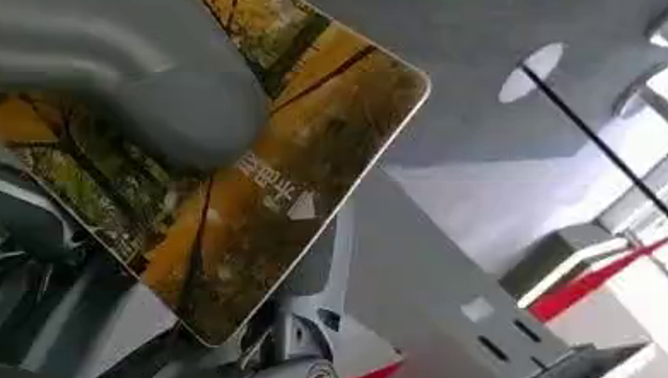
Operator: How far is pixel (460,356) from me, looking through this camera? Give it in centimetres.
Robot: Around 100.0 centimetres.
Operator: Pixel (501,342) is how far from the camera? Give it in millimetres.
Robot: Around 1028 millimetres.
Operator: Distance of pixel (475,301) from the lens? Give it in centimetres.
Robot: Around 108.8 centimetres.
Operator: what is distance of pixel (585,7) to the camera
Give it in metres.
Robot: Around 2.749 metres.
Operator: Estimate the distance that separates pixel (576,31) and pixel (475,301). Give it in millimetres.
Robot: Around 2033 millimetres.
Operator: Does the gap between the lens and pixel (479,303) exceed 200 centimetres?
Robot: No.
